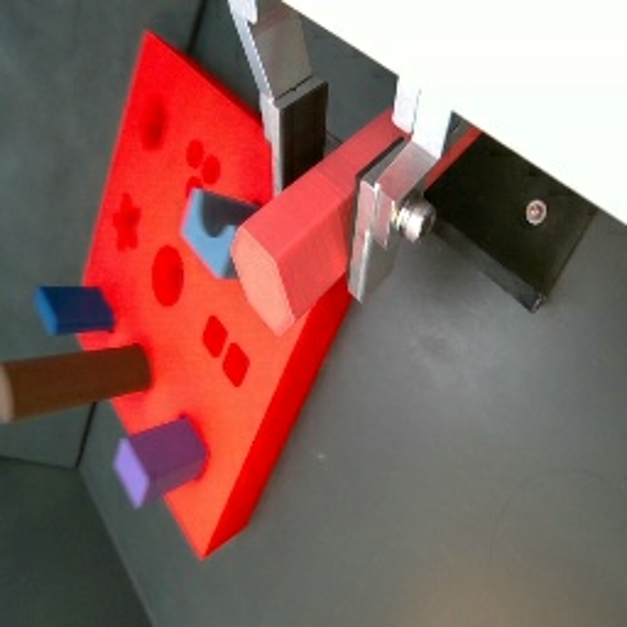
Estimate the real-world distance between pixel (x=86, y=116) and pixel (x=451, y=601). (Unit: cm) Around 41.7 centimetres.
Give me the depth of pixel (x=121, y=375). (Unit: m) That's 0.298 metres.
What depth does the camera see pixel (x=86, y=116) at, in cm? Maybe 35.1 centimetres.
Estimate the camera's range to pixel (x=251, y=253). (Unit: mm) 130 millimetres or so.
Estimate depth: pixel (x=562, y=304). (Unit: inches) The camera is 8.0 inches from pixel (x=562, y=304).
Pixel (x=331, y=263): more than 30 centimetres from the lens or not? no
